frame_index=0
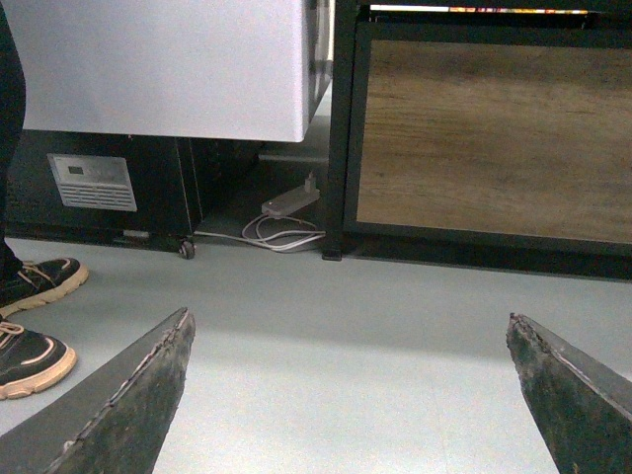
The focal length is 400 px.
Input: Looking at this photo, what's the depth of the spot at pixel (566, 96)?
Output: 78.1 centimeters.
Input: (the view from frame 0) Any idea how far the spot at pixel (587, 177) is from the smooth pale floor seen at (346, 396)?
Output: 70.4 centimeters.
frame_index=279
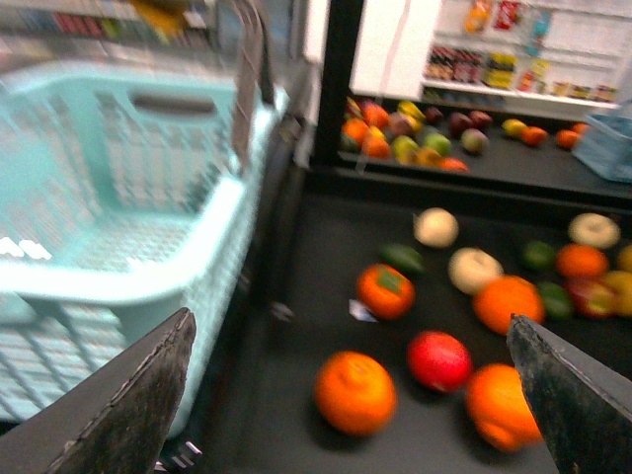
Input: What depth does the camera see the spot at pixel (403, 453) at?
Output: 47.0 centimeters.
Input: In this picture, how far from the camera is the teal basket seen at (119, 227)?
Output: 51.8 centimeters.
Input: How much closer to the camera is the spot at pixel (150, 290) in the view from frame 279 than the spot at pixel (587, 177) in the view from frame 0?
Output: 68.1 centimeters.
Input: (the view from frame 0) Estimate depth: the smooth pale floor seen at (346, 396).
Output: 69.7 centimeters.
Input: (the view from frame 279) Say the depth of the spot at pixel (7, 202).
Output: 38.9 centimeters.
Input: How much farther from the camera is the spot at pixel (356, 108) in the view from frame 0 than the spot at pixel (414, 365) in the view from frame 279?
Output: 28.7 centimeters.
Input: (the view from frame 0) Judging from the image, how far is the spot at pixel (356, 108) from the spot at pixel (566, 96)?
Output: 41.8 centimeters.
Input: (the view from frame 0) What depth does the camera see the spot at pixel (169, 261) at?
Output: 102.9 centimeters.
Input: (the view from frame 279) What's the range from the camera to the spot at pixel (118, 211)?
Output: 54.6 centimeters.
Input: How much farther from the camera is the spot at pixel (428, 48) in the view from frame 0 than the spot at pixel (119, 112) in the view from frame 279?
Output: 27.0 centimeters.
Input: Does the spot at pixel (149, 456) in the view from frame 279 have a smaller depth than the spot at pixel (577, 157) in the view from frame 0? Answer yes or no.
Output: Yes.
